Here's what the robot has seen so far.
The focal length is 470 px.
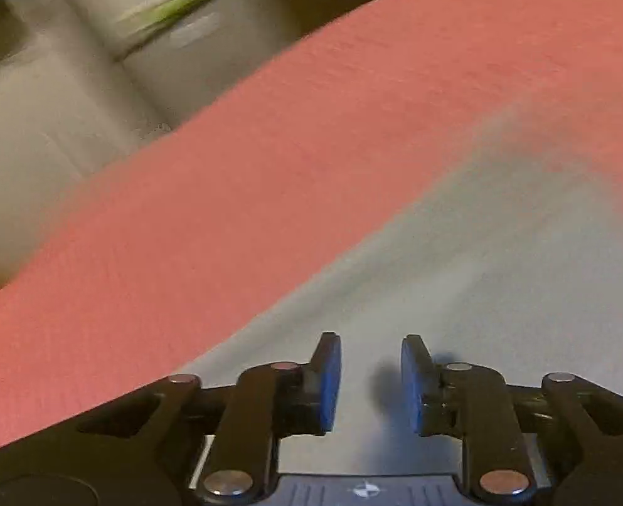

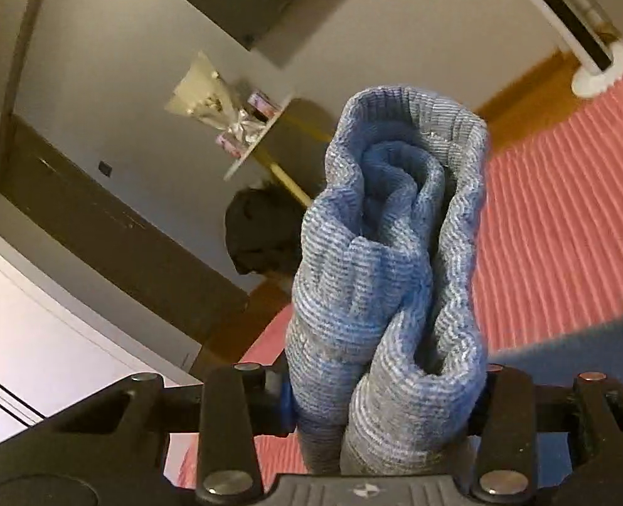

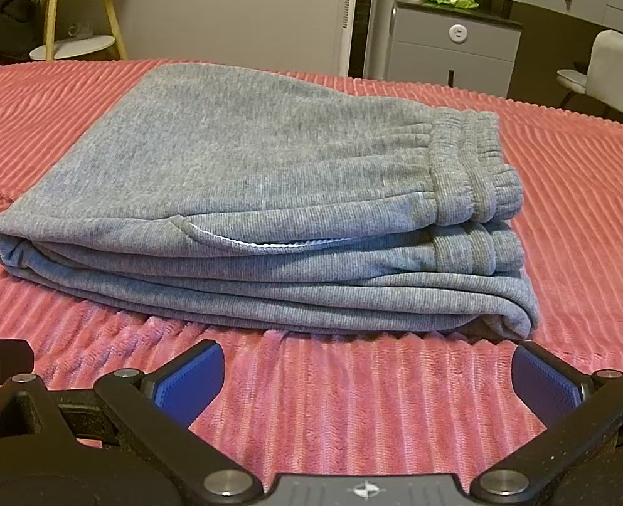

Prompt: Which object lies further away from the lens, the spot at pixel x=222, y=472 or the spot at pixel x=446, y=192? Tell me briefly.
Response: It would be the spot at pixel x=446, y=192.

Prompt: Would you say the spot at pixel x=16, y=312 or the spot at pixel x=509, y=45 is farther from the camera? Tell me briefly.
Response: the spot at pixel x=509, y=45

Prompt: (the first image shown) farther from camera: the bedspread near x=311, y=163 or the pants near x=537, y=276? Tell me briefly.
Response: the bedspread

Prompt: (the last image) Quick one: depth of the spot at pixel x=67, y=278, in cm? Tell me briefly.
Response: 25.0 centimetres from the camera.

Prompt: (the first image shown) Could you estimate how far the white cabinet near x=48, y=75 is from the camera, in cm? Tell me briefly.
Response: Roughly 154.1 centimetres from the viewpoint.

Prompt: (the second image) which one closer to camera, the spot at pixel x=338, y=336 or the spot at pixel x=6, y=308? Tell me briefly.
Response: The spot at pixel x=338, y=336 is nearer.

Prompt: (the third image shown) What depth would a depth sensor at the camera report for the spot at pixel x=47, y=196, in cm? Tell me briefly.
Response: About 25.4 centimetres from the camera.

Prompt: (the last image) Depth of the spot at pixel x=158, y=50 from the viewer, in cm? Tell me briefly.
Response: About 191.7 centimetres from the camera.

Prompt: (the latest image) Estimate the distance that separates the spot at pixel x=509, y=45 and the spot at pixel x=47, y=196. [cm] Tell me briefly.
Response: Looks like 137.3 centimetres.

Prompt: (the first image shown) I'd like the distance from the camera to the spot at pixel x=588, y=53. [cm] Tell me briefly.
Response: Roughly 27.1 centimetres from the viewpoint.

